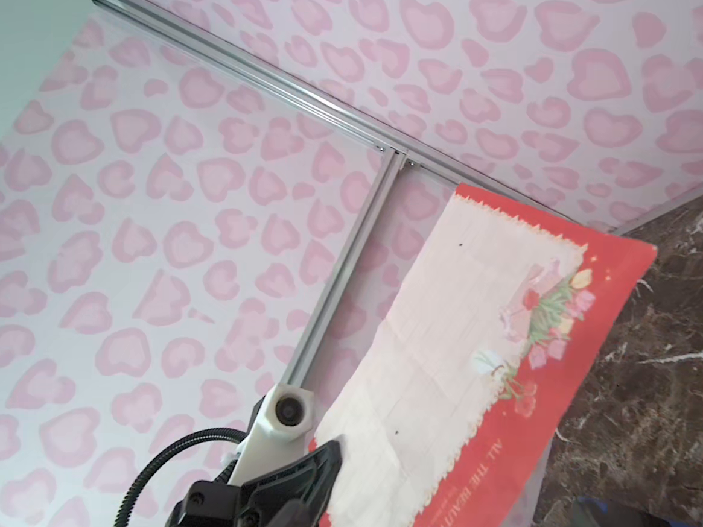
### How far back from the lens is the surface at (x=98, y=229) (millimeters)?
about 725 mm

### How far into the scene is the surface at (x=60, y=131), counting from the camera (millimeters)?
about 762 mm

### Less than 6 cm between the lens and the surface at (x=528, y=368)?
no

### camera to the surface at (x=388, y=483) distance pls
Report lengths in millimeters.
about 175 mm

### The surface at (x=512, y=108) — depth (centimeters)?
about 53.2 cm

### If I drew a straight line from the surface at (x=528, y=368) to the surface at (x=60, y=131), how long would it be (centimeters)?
about 84.2 cm

